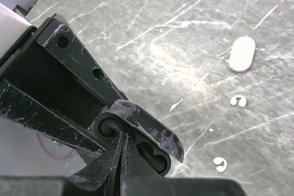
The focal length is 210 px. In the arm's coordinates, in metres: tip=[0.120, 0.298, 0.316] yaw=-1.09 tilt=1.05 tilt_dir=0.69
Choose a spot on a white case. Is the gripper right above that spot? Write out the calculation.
White case: at (241, 53)
Spot straight below the gripper: (182, 142)
Gap right in the image: about 0.117 m
Gap up in the image: about 0.163 m
Image right, in the arm's axes = (cos(yaw), sin(yaw)) = (cos(-1.09), sin(-1.09)) = (0.462, -0.887)
Image up, in the arm's axes = (-sin(yaw), cos(yaw)) = (0.887, 0.462)
Move = gap right * image right + gap up * image up = 0.117 * (0.462, -0.887) + 0.163 * (0.887, 0.462) = (0.199, -0.028) m
New position = tip + move = (0.120, 0.298) + (0.199, -0.028) = (0.319, 0.270) m
Distance to move = sqrt(0.199^2 + (-0.028)^2) = 0.201 m
Lined up (within 0.02 m)? 0.201 >= 0.02, so no
